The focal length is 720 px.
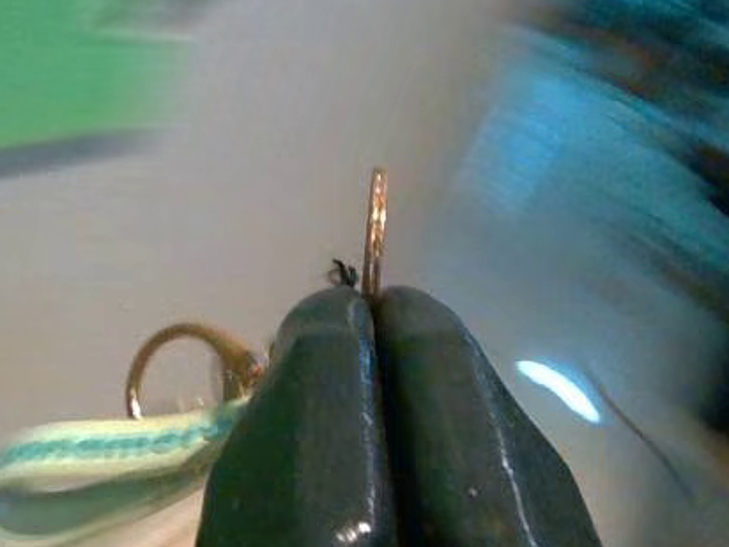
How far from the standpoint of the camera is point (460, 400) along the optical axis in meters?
0.07

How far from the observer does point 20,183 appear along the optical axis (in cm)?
34.2

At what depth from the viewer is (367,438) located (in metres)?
0.06

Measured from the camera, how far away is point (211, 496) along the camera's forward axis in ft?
0.20

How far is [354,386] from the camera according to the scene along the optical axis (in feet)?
0.23

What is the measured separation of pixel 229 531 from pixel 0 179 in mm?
323

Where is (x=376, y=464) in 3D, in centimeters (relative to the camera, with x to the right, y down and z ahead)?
(0.1, 1.6, 6.2)

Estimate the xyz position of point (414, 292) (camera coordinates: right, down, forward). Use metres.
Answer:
(0.006, 0.002, 0.088)

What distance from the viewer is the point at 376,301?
9.1 centimetres

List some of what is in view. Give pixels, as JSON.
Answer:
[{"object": "green-and-white striped strap", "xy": [91, 464]}]

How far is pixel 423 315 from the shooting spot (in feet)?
0.27

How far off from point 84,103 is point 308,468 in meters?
0.33

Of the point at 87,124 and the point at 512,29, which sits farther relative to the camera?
the point at 512,29

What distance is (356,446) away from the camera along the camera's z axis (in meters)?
0.06
